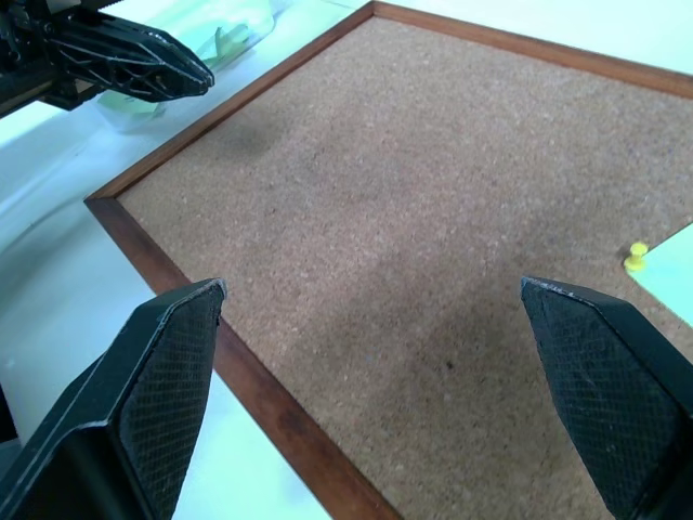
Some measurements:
How far off is point column 106, row 399 from whoever took this picture?
Options: 0.059 m | 0.119 m
0.059 m
Based on this photo, what's the distance between point column 565, row 423 and point column 106, row 399?
Options: 0.050 m | 0.082 m
0.082 m
Determine whether point column 361, row 260 is positioned at a distance of less than 0.25 m from the camera.
Options: Yes | No
Yes
depth of point column 120, row 138
Options: 0.327 m | 0.948 m | 0.665 m | 0.466 m
0.327 m
How far off is point column 22, row 69 from whoever took this picture?
Options: 0.105 m | 0.377 m | 0.199 m
0.199 m
How far from the camera would you say point column 130, row 194 is?
Options: 0.282 m | 0.489 m | 0.848 m
0.282 m
Which is closer: point column 565, row 423, point column 547, row 117?
Options: point column 547, row 117 | point column 565, row 423
point column 565, row 423
